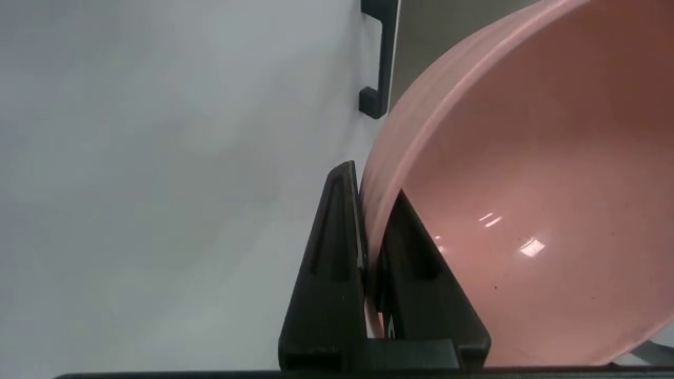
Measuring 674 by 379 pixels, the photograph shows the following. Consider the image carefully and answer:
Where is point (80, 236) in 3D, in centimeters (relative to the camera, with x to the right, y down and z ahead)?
(-12.4, 2.0, 16.7)

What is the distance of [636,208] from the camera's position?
13.9 centimetres

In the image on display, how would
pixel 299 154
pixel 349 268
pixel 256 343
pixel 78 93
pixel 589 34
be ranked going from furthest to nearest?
pixel 256 343 > pixel 299 154 > pixel 78 93 > pixel 589 34 > pixel 349 268

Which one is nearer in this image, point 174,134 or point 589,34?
point 589,34

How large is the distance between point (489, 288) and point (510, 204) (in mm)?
39

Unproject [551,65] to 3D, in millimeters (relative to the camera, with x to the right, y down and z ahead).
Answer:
(74, -44, 115)

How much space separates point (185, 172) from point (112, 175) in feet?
0.127

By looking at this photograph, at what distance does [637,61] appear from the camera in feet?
0.356

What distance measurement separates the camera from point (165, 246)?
21.6 cm

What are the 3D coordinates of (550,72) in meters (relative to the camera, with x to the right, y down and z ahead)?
(0.075, -0.043, 0.118)

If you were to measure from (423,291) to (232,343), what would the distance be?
0.364 metres

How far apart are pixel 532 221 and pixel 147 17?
18.3 centimetres

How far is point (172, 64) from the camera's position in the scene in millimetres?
152

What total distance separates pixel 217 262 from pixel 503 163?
0.214m

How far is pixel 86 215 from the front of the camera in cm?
16.4

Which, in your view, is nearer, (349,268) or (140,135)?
(349,268)

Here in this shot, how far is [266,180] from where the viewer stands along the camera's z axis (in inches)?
9.95

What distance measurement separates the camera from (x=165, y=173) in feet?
0.601

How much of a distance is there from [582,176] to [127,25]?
0.194 m

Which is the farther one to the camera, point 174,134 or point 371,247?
point 174,134

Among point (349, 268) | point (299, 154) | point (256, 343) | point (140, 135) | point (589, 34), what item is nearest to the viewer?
point (349, 268)

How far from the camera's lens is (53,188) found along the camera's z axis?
0.476 feet

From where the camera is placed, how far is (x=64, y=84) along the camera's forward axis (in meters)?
0.126
